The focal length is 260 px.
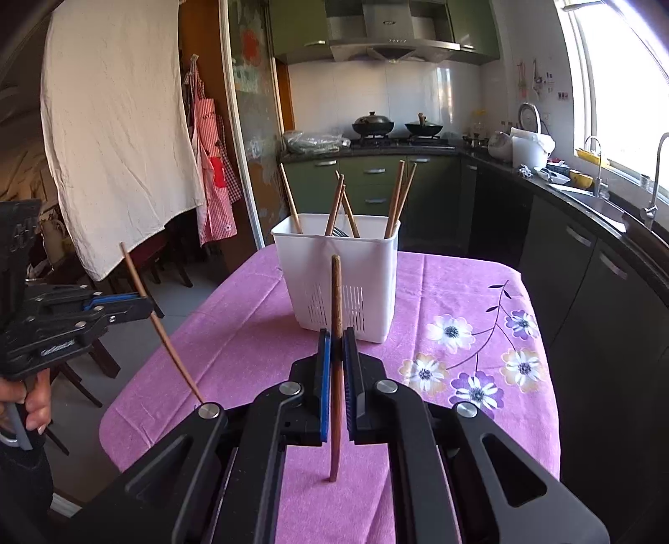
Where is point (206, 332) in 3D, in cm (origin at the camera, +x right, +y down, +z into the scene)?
(-21.1, 9.5, 38.9)

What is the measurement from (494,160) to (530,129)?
1.218 ft

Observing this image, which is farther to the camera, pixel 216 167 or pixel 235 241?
pixel 235 241

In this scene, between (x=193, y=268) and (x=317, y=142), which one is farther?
(x=193, y=268)

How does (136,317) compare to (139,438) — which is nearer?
(136,317)

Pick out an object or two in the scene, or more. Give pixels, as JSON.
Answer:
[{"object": "chopstick", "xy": [337, 293]}]

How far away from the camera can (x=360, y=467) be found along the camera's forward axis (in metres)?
0.20

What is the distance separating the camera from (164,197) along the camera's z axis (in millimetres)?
1009

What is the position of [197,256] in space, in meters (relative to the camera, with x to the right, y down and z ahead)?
(-1.262, -0.181, 2.172)

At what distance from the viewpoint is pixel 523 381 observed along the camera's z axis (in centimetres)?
24.1

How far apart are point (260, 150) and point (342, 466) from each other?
5.221ft

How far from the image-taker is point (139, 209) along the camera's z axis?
82.6 centimetres

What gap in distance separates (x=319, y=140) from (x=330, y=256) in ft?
5.52

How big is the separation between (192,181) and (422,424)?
1.40m

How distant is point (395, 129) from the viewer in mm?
1903

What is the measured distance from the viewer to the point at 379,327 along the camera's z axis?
0.32m

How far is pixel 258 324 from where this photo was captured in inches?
15.60

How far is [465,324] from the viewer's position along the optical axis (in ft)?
1.13
